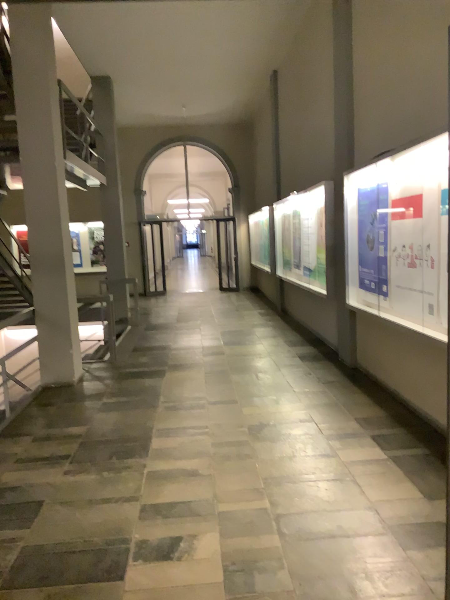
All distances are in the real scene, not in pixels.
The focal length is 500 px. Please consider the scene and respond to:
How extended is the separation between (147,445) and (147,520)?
3.41ft

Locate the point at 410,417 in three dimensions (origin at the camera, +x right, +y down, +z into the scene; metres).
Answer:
(1.55, 1.03, 4.15)

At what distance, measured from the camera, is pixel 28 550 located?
2539mm

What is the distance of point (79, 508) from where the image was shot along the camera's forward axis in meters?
2.95

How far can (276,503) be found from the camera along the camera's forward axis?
2900mm

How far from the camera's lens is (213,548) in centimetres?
251

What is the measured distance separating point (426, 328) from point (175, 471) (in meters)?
2.09

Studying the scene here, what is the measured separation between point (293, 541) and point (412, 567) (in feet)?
1.88

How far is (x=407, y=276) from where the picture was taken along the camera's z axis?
413cm

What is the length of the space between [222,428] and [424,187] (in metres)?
2.49

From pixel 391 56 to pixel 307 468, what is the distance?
355cm

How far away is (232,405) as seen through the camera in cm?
462

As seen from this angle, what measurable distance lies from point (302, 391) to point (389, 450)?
140 centimetres

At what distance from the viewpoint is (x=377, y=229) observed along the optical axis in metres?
4.78

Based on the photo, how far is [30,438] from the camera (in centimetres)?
412

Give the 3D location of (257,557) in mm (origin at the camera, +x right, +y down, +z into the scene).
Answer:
(165, 1294, 2432)

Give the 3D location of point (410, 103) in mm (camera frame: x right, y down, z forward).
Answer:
(1516, -1550, 4047)

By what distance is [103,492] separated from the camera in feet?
10.3
